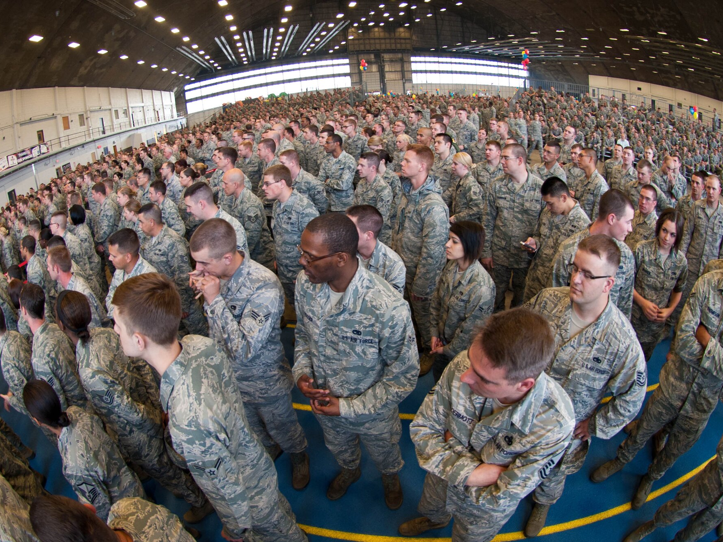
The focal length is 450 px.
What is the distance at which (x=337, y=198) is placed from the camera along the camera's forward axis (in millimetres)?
6581

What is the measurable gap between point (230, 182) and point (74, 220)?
9.53 ft

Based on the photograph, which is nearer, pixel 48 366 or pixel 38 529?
pixel 38 529

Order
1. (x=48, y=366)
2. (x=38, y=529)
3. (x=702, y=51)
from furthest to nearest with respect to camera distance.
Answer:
(x=702, y=51) > (x=48, y=366) > (x=38, y=529)

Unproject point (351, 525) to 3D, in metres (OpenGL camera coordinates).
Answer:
(-0.07, -1.78, -3.16)

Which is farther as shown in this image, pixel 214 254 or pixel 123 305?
pixel 214 254

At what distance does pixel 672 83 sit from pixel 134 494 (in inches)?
1534

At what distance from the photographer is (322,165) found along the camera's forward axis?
22.2 feet

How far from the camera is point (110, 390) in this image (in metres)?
2.89

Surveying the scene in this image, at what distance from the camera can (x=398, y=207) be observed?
4.92 metres

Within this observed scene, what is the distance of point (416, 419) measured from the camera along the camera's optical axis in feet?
7.13

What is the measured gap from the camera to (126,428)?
303 centimetres

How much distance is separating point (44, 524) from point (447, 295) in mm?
2714

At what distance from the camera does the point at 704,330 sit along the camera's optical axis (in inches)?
113

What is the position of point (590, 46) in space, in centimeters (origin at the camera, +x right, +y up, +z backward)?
(1553, 1520, -3077)

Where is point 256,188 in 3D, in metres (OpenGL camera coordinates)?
(-1.95, 1.54, -8.34)

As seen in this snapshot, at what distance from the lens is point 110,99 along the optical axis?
88.3 ft

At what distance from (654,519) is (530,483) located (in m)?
1.70

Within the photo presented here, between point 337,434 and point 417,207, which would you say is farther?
point 417,207

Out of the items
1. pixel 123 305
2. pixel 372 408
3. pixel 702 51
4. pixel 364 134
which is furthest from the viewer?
pixel 702 51

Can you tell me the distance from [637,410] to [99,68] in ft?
88.9

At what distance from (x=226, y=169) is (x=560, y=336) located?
5.02 metres

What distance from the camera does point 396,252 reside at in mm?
5171
